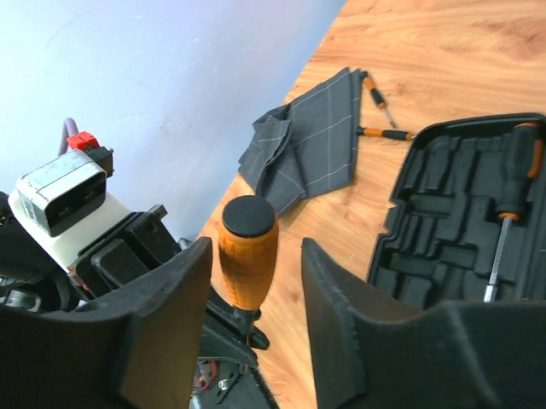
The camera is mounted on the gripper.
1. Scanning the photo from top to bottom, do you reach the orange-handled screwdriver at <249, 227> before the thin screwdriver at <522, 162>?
no
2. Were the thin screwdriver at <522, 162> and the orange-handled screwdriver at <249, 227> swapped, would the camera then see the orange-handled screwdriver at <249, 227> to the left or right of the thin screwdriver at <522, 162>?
right
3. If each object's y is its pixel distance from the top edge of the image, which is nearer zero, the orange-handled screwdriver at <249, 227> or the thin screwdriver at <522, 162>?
the thin screwdriver
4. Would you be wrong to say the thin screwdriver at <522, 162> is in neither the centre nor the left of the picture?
no
